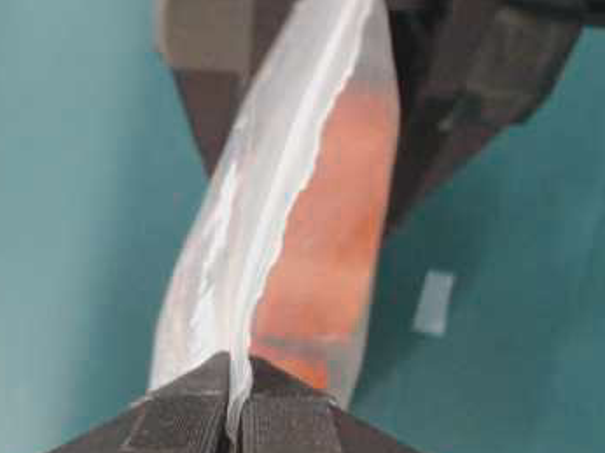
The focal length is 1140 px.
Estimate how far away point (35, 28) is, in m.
0.327
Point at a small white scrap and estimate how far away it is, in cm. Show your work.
Location: (429, 322)
Edges: (427, 335), (440, 271)
Span in the image = sqrt((440 - 427)^2 + (335 - 271)^2) = 65 px
True span: about 1.9 cm
Distance from the camera = focal length * true span / span in the image = 1140 * 1.9 / 65 = 33.3 cm
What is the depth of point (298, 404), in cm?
12.7
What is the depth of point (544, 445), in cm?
34.3
